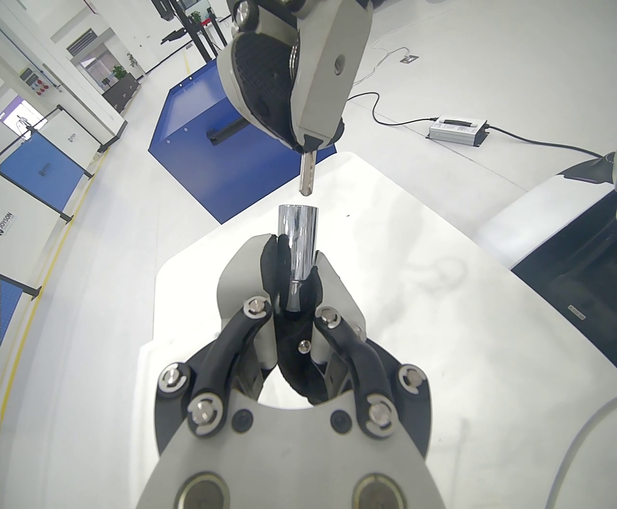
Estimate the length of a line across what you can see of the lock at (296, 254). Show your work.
Real size ≈ 3.9 cm
Edge pixels: (295, 282), (298, 205)
Size in the image = √((298 - 295)² + (282 - 205)²) = 77 px
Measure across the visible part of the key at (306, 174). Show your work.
Real size ≈ 2.0 cm
Edge pixels: (304, 196), (309, 152)
Size in the image = √((309 - 304)² + (196 - 152)²) = 44 px
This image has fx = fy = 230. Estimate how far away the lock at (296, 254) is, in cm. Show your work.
Distance from the camera = focal length · real size / size in the image = 230 · 3.9 / 77 = 11.6 cm
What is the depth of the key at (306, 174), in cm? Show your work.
Distance from the camera = focal length · real size / size in the image = 230 · 2.0 / 44 = 10.5 cm
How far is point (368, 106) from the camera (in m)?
1.777
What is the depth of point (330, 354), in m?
0.086
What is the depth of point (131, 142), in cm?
427.2
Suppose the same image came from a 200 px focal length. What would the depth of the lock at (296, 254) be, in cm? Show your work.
Distance from the camera = focal length · real size / size in the image = 200 · 3.9 / 77 = 10.1 cm
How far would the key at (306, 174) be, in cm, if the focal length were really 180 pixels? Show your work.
Distance from the camera = focal length · real size / size in the image = 180 · 2.0 / 44 = 8.2 cm
